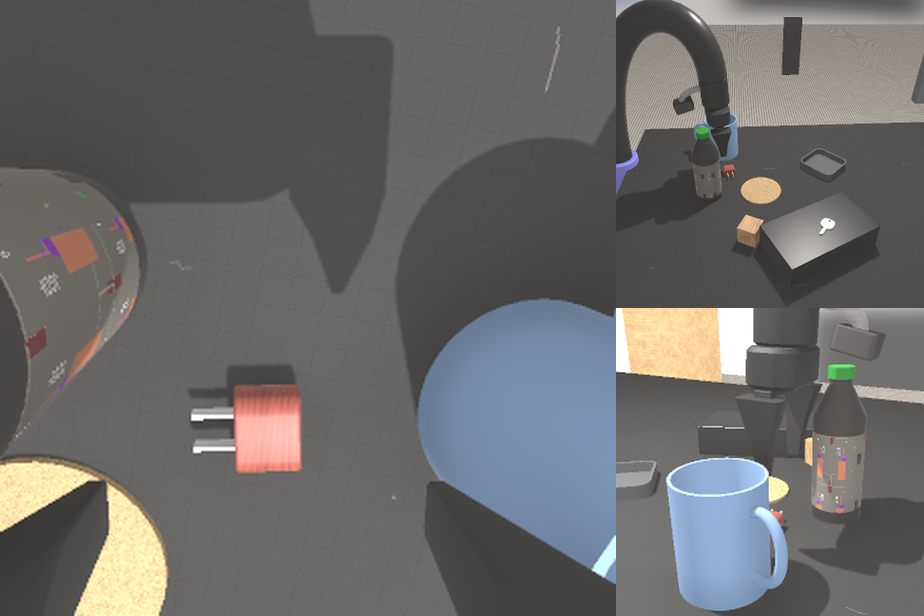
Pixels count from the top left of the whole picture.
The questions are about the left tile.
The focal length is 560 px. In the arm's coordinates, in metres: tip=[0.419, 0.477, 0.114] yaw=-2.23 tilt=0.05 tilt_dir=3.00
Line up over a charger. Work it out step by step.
Charger: pixel (261, 428)
Where the gripper would land: (262, 379)
Offset right in the picture ≈ -0.001 m
Offset up in the picture ≈ -0.011 m
Picture right, in the arm's axes = (cos(yaw), sin(yaw)) = (cos(-2.23), sin(-2.23)) = (-0.612, -0.790)
Picture up, in the arm's axes = (-sin(yaw), cos(yaw)) = (0.790, -0.612)
Move = offset right · picture right + offset up · picture up = -0.001 · (-0.612, -0.790) + (-0.011) · (0.790, -0.612) = (-0.008, 0.008) m
New position = tip + move = (0.419, 0.477) + (-0.008, 0.008) = (0.411, 0.485) m
Distance to move = √((-0.008)² + 0.008²) = 0.011 m
Lined up already (within 0.02 m)? 0.011 < 0.02, so yes
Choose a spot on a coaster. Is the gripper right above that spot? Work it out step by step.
Coaster: pixel (115, 580)
Where the gripper would land: (262, 379)
Offset right in the picture ≈ -0.060 m
Offset up in the picture ≈ -0.086 m
Picture right, in the arm's axes = (cos(yaw), sin(yaw)) = (cos(-2.23), sin(-2.23)) = (-0.612, -0.790)
Picture up, in the arm's axes = (-sin(yaw), cos(yaw)) = (0.790, -0.612)
Move = offset right · picture right + offset up · picture up = -0.060 · (-0.612, -0.790) + (-0.086) · (0.790, -0.612) = (-0.031, 0.100) m
New position = tip + move = (0.419, 0.477) + (-0.031, 0.100) = (0.388, 0.577) m
Distance to move = √((-0.031)² + 0.100²) = 0.105 m
Lined up (within 0.02 m)? 0.105 ≥ 0.02, so no
